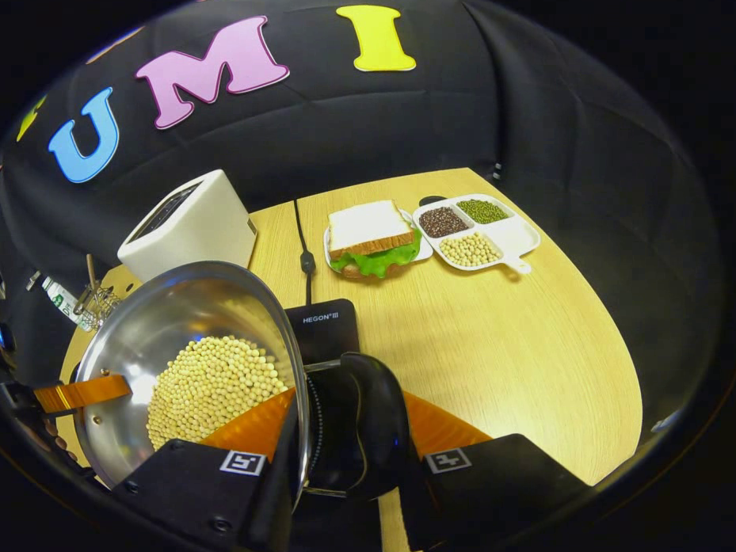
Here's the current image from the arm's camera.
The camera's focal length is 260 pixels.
**Question:** Point [226, 139] is how far from the wooden table located at [507, 353]? Answer in a sentence.
**Answer:** The distance of the wooden table located at [507, 353] from point [226, 139] is about 71.8 cm.

**Question:** Give me the depth of point [412, 211]. Answer in a sentence.
**Answer:** The camera is separated from point [412, 211] by 39.9 cm.

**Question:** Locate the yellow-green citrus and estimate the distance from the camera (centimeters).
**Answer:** This photo doesn't show any yellow-green citrus.

**Question:** Seen from the camera, which is farther off, point [480, 212] or point [262, 360]? Answer in a sentence.
**Answer:** In terms of distance to the camera, between point [480, 212] and point [262, 360] the larger belongs to point [480, 212].

